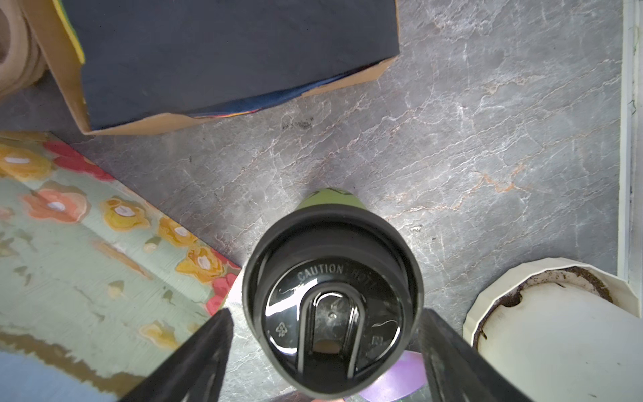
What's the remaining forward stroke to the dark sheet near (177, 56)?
Something like 10.2 cm.
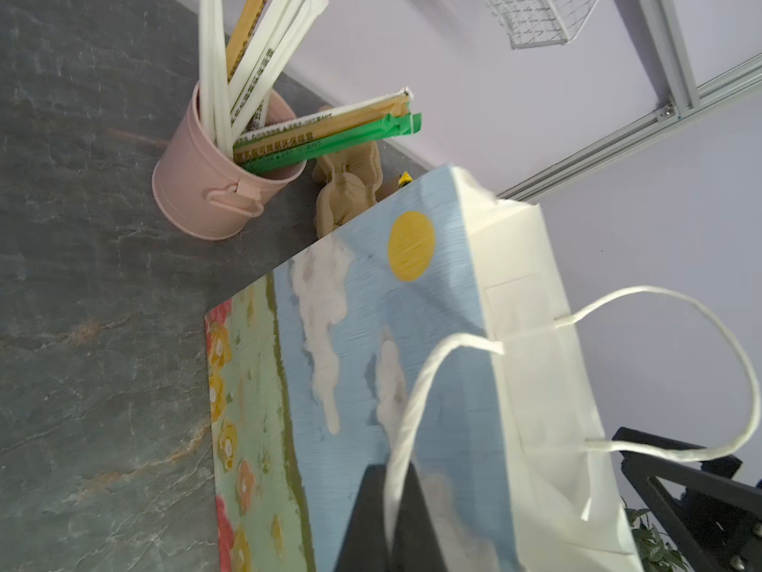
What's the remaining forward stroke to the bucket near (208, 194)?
Something like 22.6 cm.
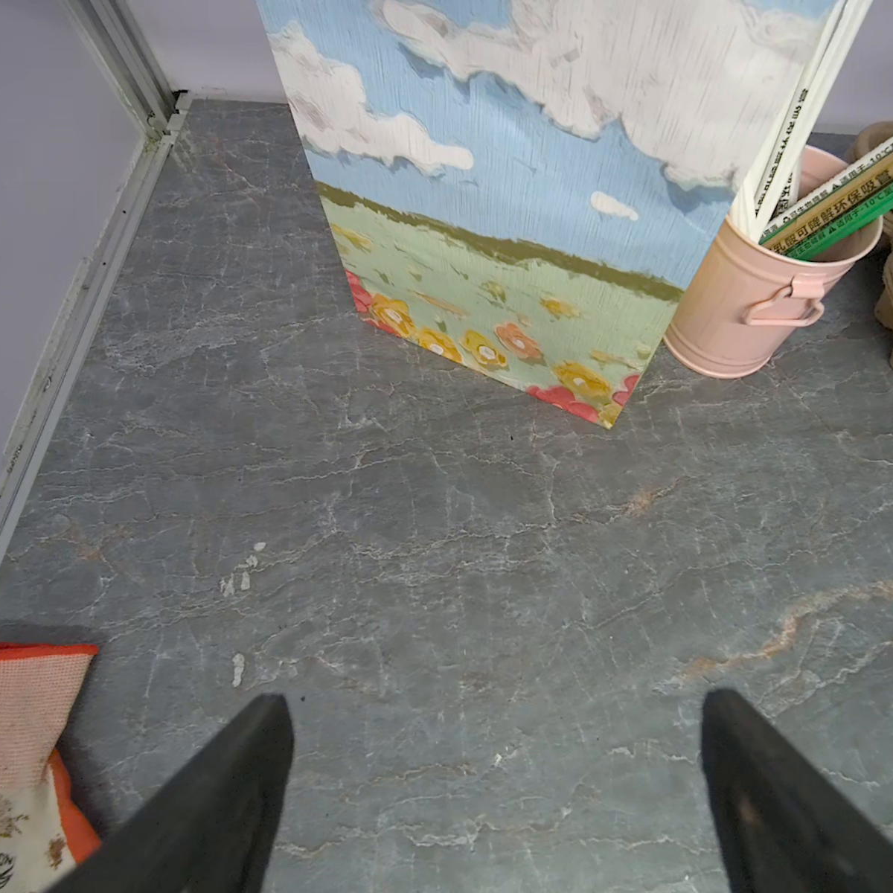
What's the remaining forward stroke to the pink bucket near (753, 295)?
Something like 24.7 cm.
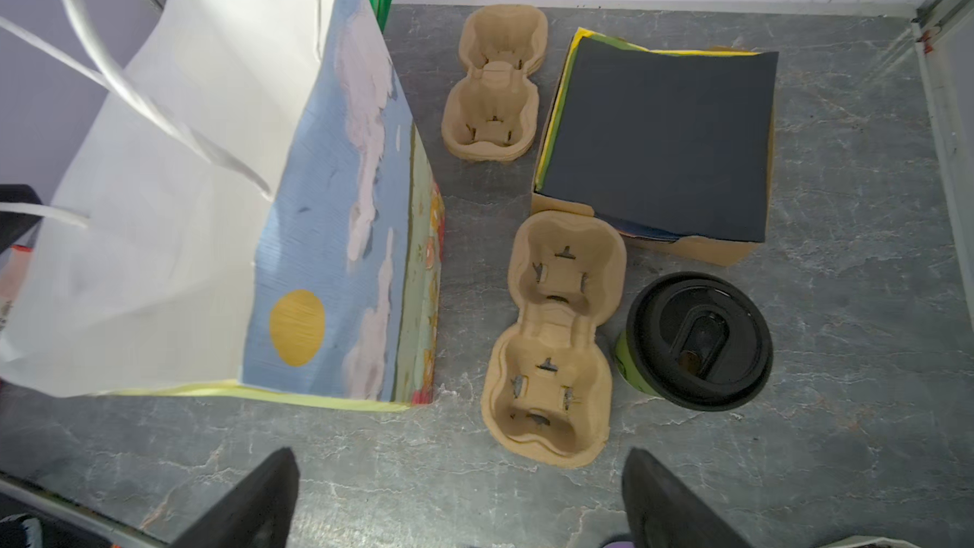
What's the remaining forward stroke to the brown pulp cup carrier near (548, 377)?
Something like 21.1 cm.
